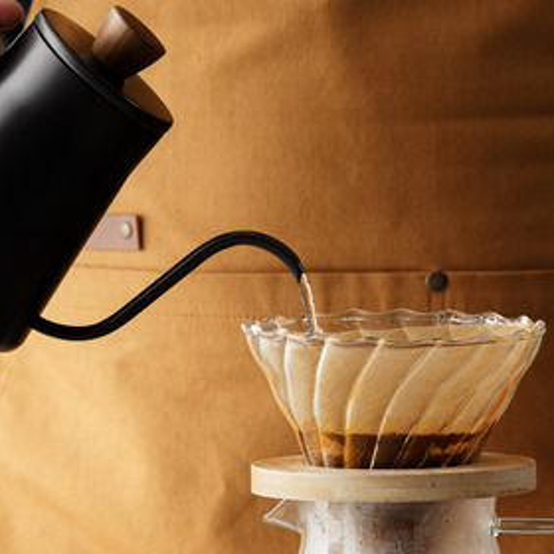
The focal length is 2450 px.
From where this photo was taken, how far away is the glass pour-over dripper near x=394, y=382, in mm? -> 929 mm
